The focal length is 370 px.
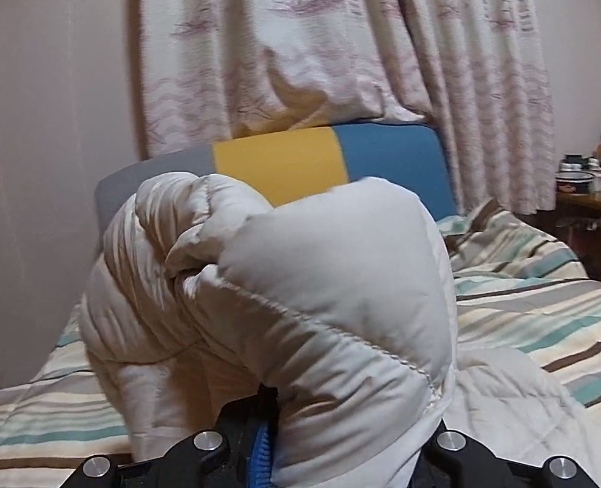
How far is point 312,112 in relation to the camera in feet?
3.97

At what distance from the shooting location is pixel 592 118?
1629 mm

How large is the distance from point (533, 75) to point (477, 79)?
0.36 metres

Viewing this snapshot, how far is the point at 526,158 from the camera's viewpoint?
4.451ft

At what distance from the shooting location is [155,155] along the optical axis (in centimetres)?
121.7

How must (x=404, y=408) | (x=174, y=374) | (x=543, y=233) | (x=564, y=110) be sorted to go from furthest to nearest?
(x=564, y=110) > (x=543, y=233) > (x=174, y=374) > (x=404, y=408)

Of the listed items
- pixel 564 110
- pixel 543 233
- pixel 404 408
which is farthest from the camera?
pixel 564 110

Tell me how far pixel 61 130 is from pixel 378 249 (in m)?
1.54

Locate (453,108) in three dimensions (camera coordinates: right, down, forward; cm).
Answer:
(55.3, -51.5, 125.3)

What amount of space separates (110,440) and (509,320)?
0.55 m

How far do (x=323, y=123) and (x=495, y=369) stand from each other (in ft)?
3.42

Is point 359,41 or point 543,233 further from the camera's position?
point 359,41

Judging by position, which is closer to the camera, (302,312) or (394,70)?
(302,312)

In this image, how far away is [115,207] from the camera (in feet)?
3.37

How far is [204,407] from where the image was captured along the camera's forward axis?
120 millimetres

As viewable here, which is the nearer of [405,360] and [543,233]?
[405,360]

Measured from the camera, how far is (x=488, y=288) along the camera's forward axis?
66.3 cm

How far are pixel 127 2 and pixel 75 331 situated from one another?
1219mm

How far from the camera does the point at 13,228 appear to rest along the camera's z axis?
1230mm

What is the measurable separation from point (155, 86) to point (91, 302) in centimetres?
125.2

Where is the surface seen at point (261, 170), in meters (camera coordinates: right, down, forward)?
(-0.118, -0.220, 1.103)

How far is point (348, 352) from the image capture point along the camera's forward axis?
0.08 m

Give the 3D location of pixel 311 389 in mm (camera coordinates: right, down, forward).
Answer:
(2, 32, 78)
